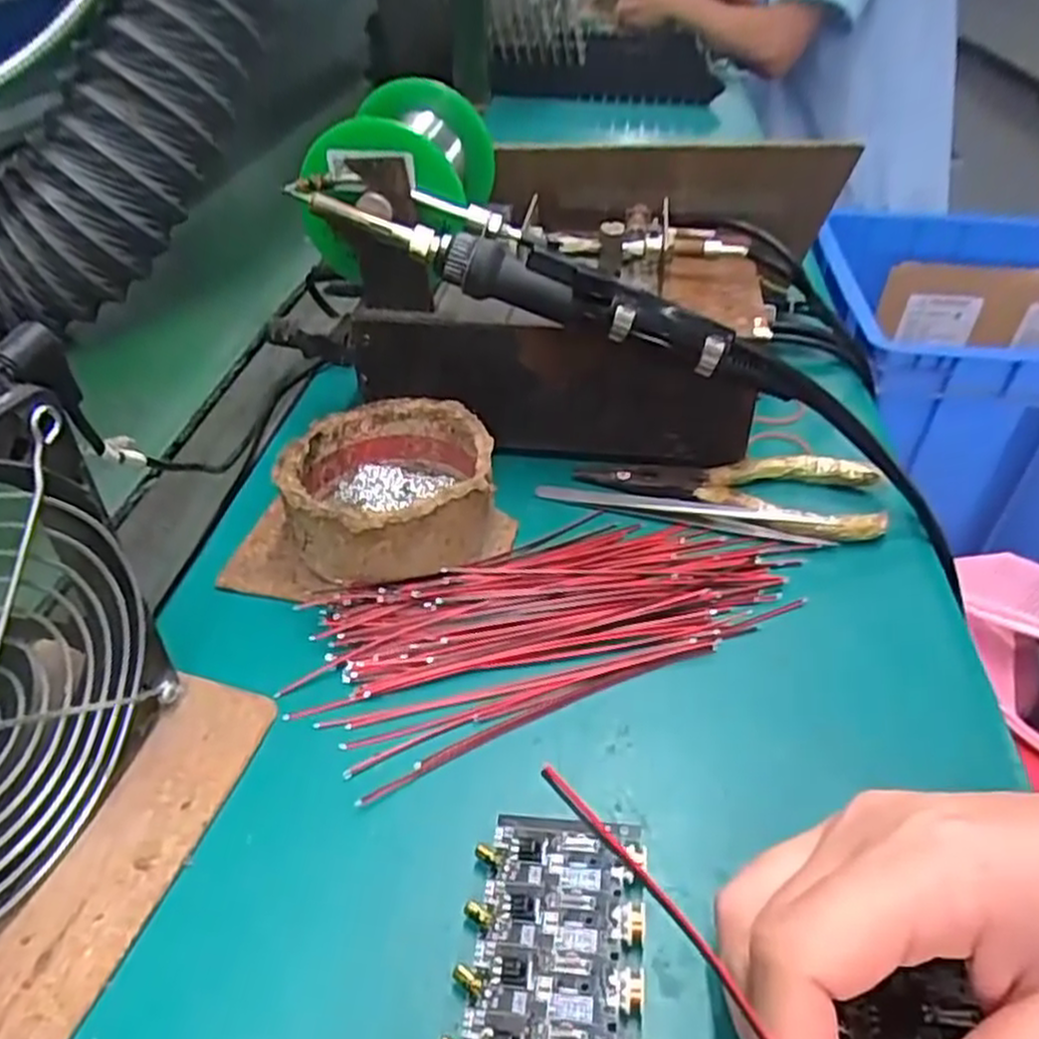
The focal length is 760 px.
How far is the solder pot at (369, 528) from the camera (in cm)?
31.2
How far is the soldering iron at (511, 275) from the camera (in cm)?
30.2
